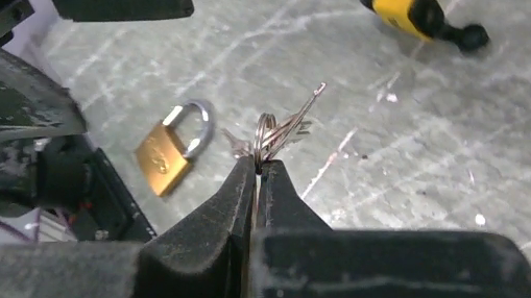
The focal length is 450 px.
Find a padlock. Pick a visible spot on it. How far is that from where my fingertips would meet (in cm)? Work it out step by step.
Where the fingertips would meet: pixel (263, 169), depth ≈ 14.9 cm
Padlock: pixel (164, 156), depth ≈ 47.1 cm
Ahead = object depth − fingertip depth = 47.1 − 14.9 = 32.2 cm
Right of the fingertips ≈ -11.6 cm
Down from the fingertips ≈ 2.7 cm
Total distance = √(ahead² + right² + down²) = √(32.2² + (-11.6)² + 2.7²) = 34.3 cm
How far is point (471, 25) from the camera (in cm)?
33.8
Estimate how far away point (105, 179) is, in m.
0.525
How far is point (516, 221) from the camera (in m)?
0.299
